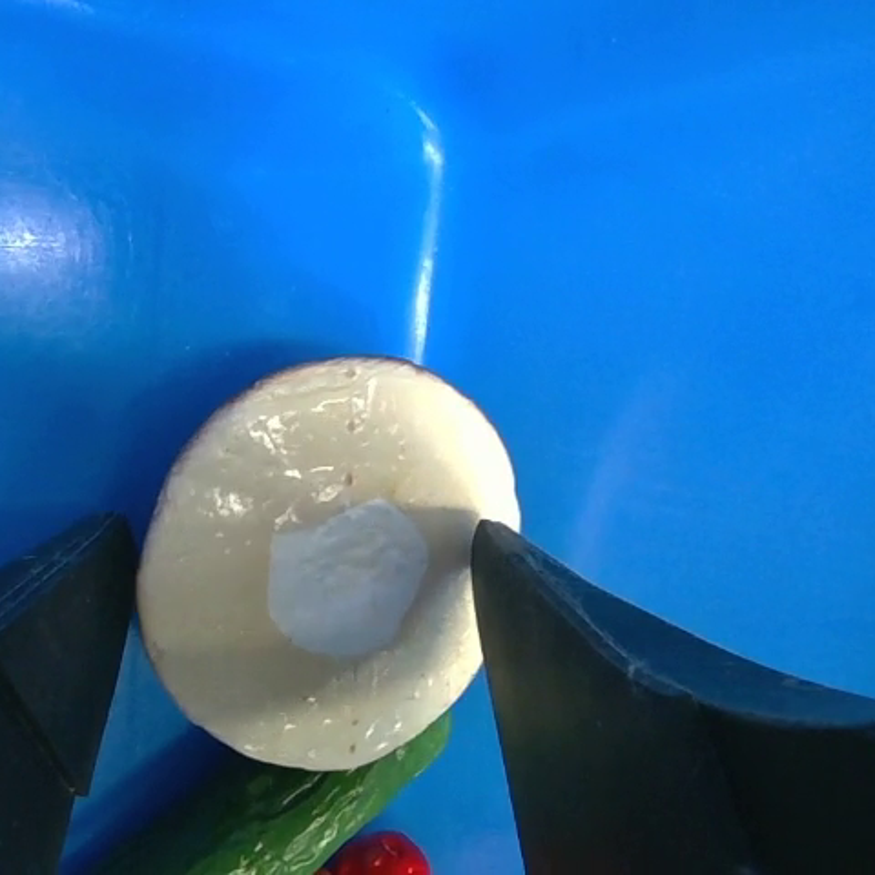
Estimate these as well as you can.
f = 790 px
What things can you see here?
I can see a round cream-coloured object with a pale centre, a long green item, something shiny and red, and two dark gripper fingers, all against a blue surface.
what sideways move puts the gripper in line with the blue bin near (728, 274)? Report lengths in cm.
right: 7.4
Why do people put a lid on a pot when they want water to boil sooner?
A lid traps heat and steam, so the water warms up faster.
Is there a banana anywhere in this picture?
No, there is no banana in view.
What's the forward offset of the blue bin near (728, 274) from the fingertips along the tool axis? Report lengths in cm. Leave out the unit.
2.7
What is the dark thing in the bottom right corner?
A gripper finger
